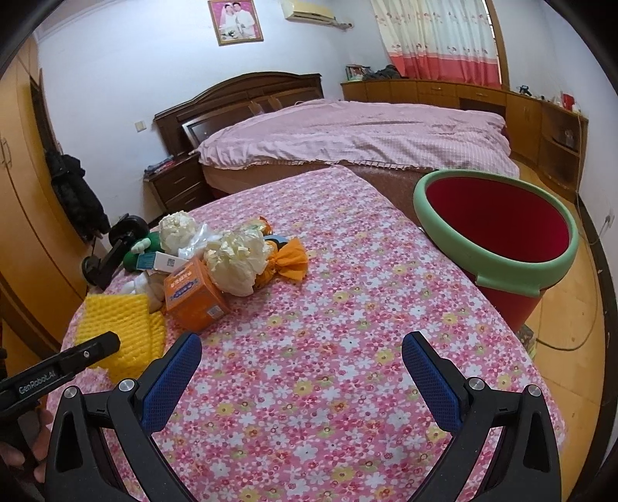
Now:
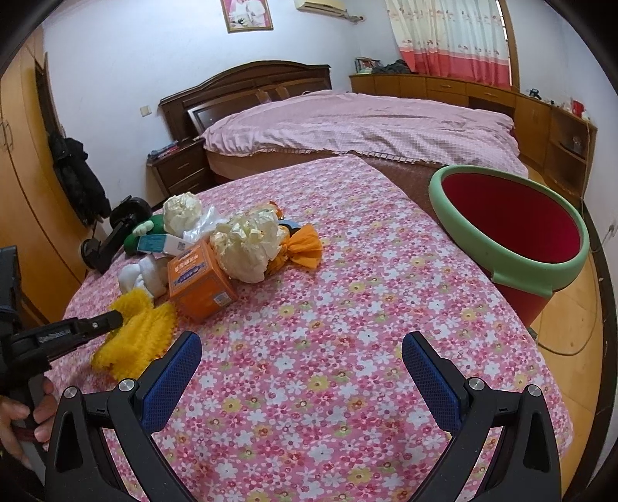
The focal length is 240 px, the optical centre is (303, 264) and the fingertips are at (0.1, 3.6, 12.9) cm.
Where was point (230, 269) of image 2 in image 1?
[221, 284]
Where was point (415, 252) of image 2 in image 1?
[398, 260]
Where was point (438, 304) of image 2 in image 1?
[420, 309]
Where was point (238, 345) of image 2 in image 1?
[230, 354]
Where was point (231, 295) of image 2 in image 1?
[223, 308]
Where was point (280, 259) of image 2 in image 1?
[269, 273]
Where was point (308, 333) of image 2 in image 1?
[294, 341]
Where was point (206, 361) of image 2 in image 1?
[202, 369]
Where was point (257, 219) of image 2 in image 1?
[243, 236]
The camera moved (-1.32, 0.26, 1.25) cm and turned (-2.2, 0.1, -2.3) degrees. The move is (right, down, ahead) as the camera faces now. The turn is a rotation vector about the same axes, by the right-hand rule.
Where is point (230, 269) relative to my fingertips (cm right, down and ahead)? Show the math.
Same point in image 1: (221, 284)
Lens distortion: too large to triangulate
Depth by eye ≈ 18.8 cm
Right of the camera ≈ -6.0 cm
Down from the camera ≈ 0.4 cm
From the fingertips = (right, down, depth) - fingertips = (-6.0, 0.4, 18.8) - (0.1, 3.6, 12.9) = (-6.1, -3.2, 5.9) cm
If I closed now, would that point be between the fingertips? no
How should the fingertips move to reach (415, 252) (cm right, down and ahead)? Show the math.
Same point in image 1: (398, 260)
Lens distortion: too large to triangulate
Depth by eye ≈ 20.5 cm
Right of the camera ≈ 10.4 cm
Down from the camera ≈ -1.1 cm
From the fingertips = (right, down, depth) - fingertips = (10.4, -1.1, 20.5) - (0.1, 3.6, 12.9) = (10.3, -4.7, 7.6) cm
If I closed now, would that point be between the fingertips? no
